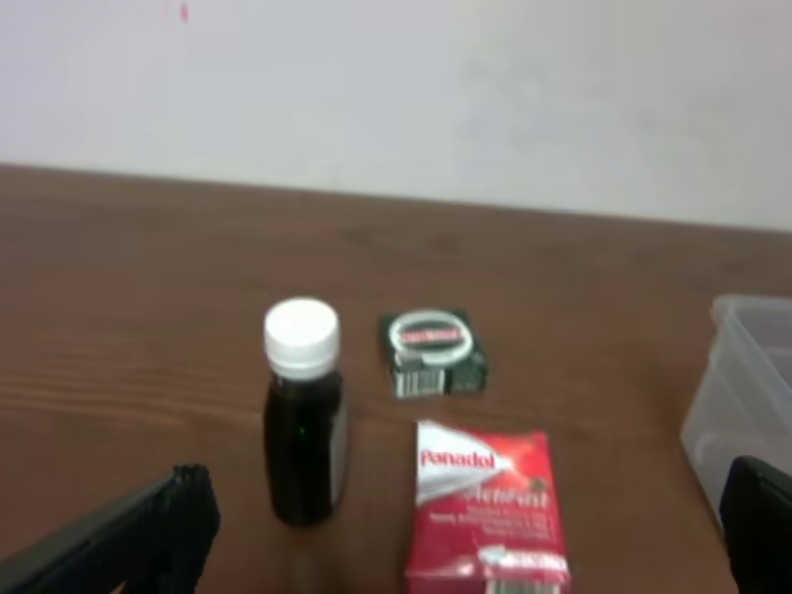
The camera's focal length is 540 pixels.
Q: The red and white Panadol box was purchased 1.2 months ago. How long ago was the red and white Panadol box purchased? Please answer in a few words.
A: 1.2 months ago
Q: State the distance between the gripper fingertips and the container at (782, 396). [mm]
A: 207 mm
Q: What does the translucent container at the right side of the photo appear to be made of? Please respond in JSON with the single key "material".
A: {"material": "plastic"}
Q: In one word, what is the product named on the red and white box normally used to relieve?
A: Pain
Q: how far do the fingers have to go forward to get to the green package at (431, 353)
[mm]
A: 224 mm
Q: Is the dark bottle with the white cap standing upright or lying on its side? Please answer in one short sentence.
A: The bottle is standing upright.
